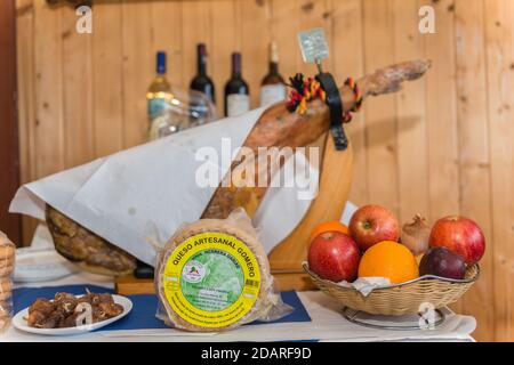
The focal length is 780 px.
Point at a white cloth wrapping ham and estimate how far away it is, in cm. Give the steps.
Position in the image: (154, 191)
Endpoints: (13, 202), (316, 175)
Size in the image = sqrt((316 - 13)^2 + (202 - 175)^2) = 304 px
Actual size ≈ 48.2 cm
Distance = focal length * actual size / size in the image = 780 * 48.2 / 304 = 123.7 cm
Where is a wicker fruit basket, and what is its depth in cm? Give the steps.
Position in the image: (400, 293)
Endpoints: (320, 289), (468, 289)
Size in the image = 468 - 320 = 148 px
Actual size ≈ 18.4 cm
Distance = focal length * actual size / size in the image = 780 * 18.4 / 148 = 97.0 cm
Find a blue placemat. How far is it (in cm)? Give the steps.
Position in the image: (141, 306)
Endpoints: (13, 299), (310, 317)
Size in the image = sqrt((310 - 13)^2 + (317 - 299)^2) = 298 px
Actual size ≈ 41.2 cm
Distance = focal length * actual size / size in the image = 780 * 41.2 / 298 = 107.8 cm
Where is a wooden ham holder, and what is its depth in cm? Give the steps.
Position in the image: (314, 217)
Endpoints: (281, 290), (348, 145)
Size in the image = sqrt((348 - 281)^2 + (290 - 145)^2) = 160 px
Actual size ≈ 26.3 cm
Distance = focal length * actual size / size in the image = 780 * 26.3 / 160 = 128.2 cm
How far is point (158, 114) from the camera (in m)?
1.551
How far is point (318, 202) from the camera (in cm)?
129.0
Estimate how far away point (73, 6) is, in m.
1.627
